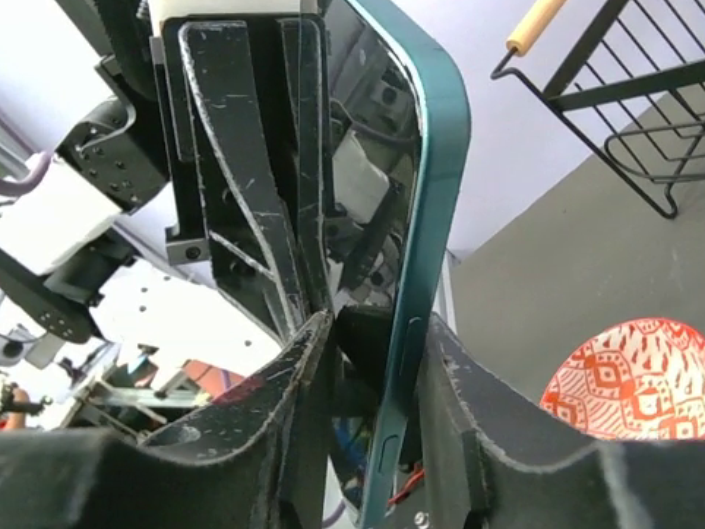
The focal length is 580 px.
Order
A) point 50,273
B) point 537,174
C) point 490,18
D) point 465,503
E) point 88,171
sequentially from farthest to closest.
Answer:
1. point 537,174
2. point 490,18
3. point 50,273
4. point 88,171
5. point 465,503

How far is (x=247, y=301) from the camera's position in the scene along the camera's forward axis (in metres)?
0.217

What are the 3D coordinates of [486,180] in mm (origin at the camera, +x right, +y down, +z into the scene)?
(170, -106, 713)

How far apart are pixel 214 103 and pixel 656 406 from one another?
1.040 ft

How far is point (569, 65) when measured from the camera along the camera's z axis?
17.07 inches

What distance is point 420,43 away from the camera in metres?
0.104

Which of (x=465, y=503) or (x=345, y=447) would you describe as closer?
(x=465, y=503)

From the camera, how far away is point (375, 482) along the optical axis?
148 millimetres

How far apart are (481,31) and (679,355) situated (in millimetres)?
431

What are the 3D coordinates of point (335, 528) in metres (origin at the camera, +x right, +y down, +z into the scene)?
(-0.015, 0.254, 0.560)

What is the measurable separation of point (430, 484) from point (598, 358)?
0.294 m

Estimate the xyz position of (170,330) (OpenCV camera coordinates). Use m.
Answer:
(-0.151, 0.055, 0.490)

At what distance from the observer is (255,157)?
19.1 centimetres

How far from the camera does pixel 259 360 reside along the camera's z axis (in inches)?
18.57

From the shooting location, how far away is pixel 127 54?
263 millimetres

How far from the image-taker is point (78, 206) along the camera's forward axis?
1.263 feet

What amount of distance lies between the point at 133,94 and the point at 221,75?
0.417 feet

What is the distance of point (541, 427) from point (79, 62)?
0.755m

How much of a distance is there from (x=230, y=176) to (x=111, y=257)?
0.375m

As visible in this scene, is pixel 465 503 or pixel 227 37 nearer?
pixel 465 503

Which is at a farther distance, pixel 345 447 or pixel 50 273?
pixel 50 273

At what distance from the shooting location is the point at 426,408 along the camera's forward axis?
0.120 metres

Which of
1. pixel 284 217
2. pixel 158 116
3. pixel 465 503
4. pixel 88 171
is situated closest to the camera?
pixel 465 503
